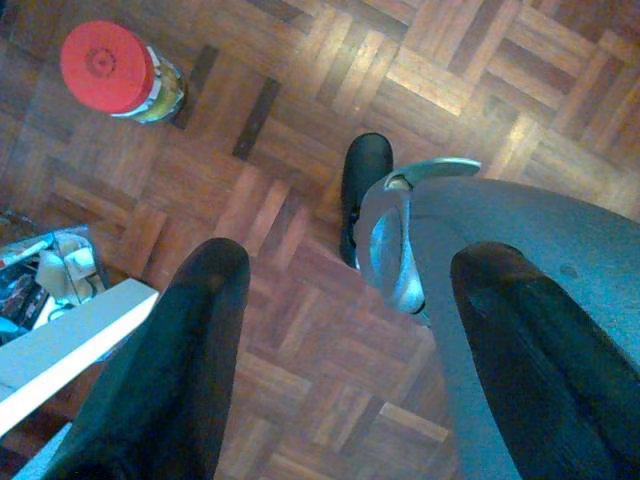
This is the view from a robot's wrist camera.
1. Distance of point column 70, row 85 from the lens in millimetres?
464 millimeters
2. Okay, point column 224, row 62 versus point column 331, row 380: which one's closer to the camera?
point column 224, row 62
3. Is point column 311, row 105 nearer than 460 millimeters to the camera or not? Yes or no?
no
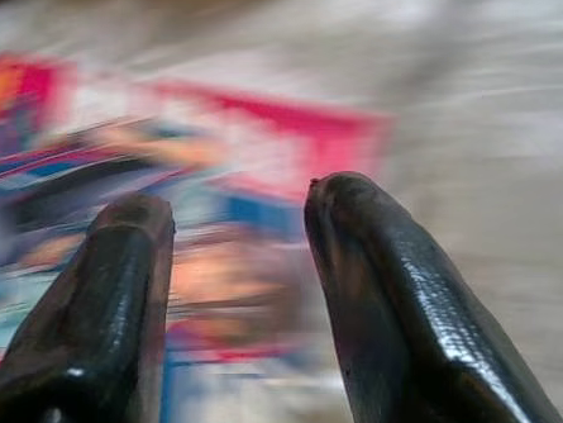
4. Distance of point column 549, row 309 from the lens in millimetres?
191 millimeters
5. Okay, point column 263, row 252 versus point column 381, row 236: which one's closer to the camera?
point column 381, row 236
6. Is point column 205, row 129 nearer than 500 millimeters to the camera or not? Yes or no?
yes
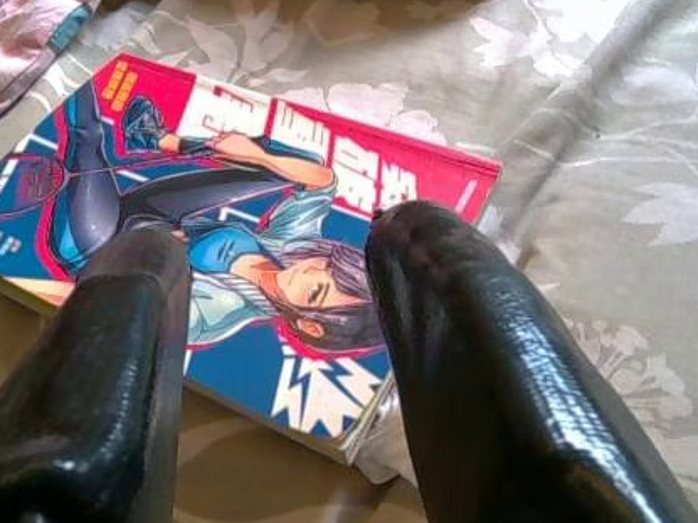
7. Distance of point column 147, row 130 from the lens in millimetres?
313 millimeters
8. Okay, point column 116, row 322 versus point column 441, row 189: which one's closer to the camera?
point column 116, row 322
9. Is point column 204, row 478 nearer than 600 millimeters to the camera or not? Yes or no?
yes
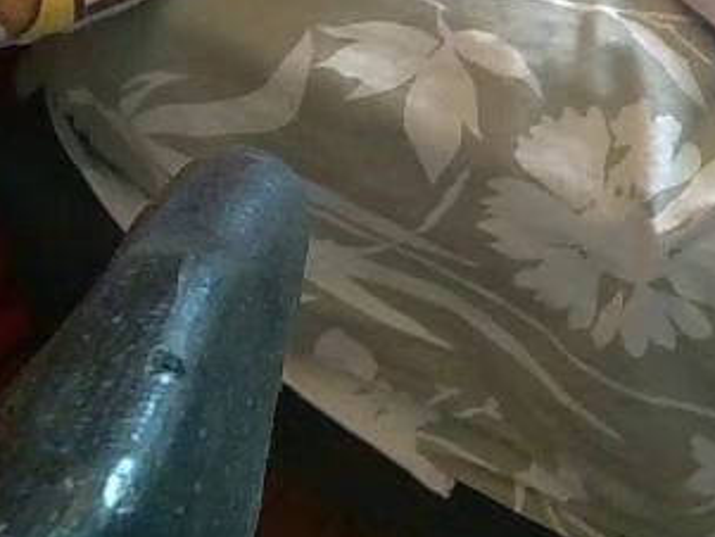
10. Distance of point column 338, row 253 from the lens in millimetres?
434 millimeters
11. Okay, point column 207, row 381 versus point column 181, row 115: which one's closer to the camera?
point column 207, row 381
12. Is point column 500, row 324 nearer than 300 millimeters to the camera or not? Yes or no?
no
